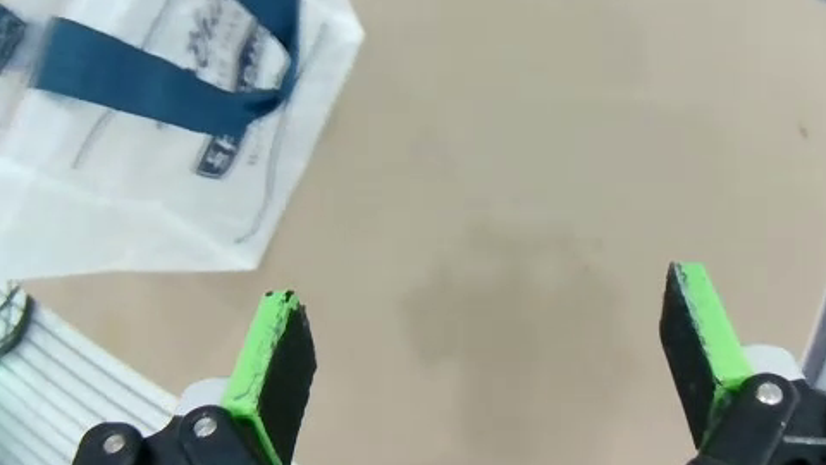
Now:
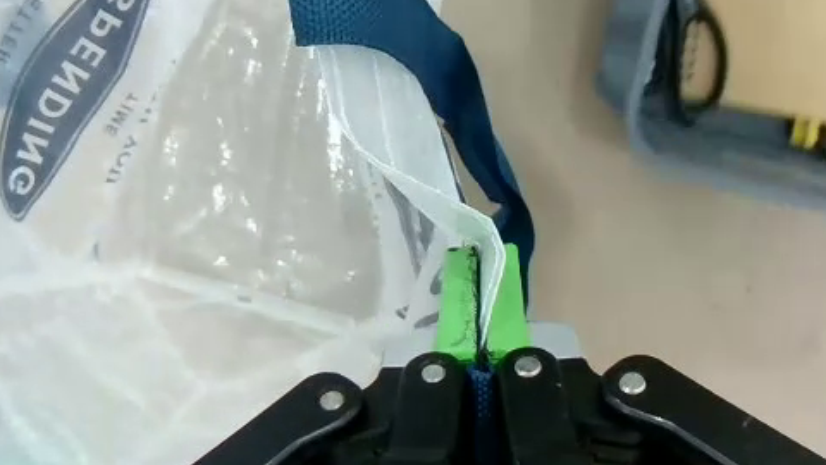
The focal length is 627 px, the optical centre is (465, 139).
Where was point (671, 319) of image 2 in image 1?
[458, 207]
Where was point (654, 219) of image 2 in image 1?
[450, 127]
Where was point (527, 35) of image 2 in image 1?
out of view
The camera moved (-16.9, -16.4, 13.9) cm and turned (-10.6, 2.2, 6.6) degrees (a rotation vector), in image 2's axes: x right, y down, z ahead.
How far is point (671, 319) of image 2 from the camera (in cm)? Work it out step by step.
In image 1: (458, 207)
Lens distortion: too large to triangulate
Estimated depth ~ 40.5 cm
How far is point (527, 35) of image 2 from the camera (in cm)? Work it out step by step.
In image 1: out of view, so can't triangulate
Estimated depth ~ 40.1 cm
